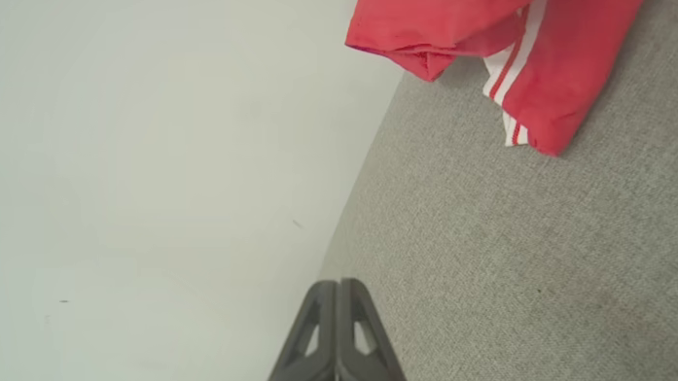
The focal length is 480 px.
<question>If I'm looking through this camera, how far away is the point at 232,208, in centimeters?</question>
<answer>58.8 centimeters.</answer>
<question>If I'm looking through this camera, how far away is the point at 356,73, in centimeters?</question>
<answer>56.9 centimeters.</answer>
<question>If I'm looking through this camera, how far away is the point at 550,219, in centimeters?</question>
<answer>18.6 centimeters.</answer>
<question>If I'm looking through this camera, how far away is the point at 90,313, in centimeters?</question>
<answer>59.6 centimeters.</answer>
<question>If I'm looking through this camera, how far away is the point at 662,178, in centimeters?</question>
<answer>14.9 centimeters.</answer>
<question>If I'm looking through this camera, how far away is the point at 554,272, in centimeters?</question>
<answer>17.2 centimeters.</answer>
